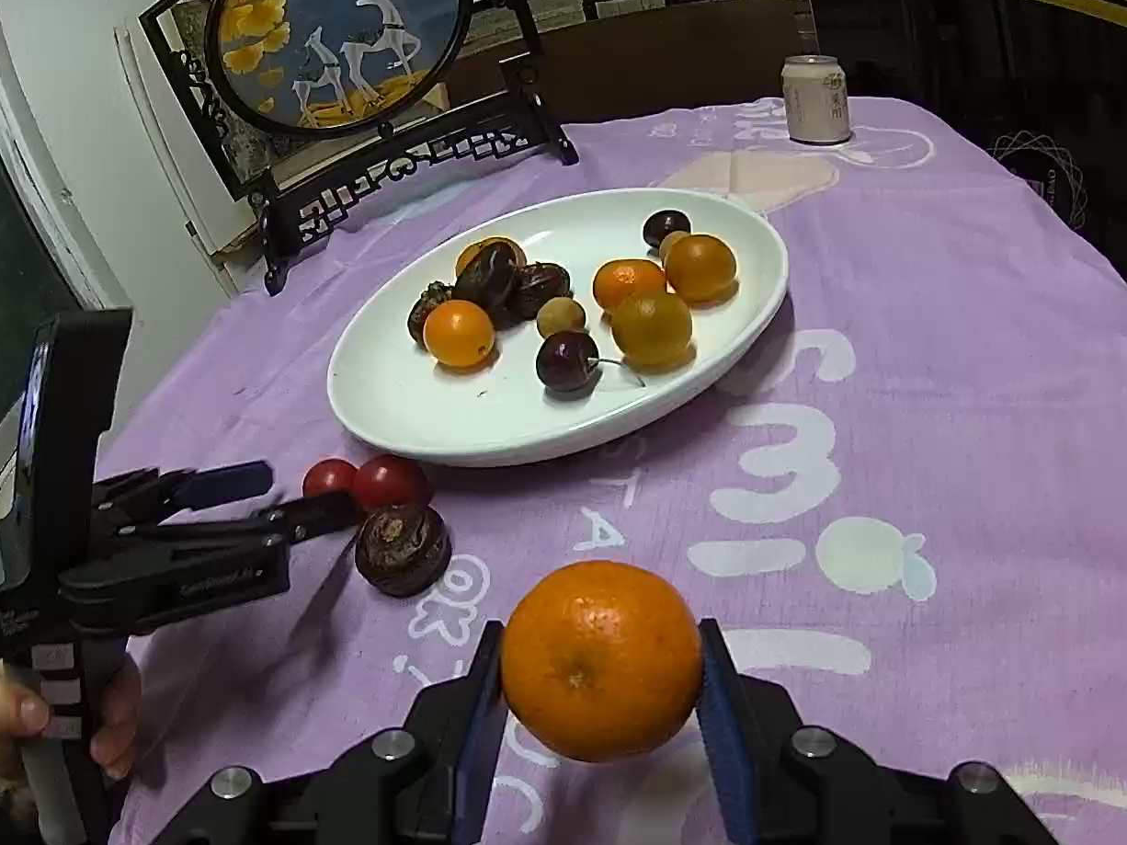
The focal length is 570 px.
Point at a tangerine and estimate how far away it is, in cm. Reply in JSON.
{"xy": [600, 646], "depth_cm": 9.7}
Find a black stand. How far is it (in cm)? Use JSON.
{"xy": [513, 119], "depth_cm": 56.4}
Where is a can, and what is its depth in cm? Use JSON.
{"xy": [814, 90], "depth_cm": 40.8}
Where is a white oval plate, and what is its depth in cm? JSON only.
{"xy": [391, 393], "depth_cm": 29.6}
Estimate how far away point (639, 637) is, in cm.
9.8
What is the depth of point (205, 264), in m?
1.18
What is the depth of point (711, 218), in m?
0.31
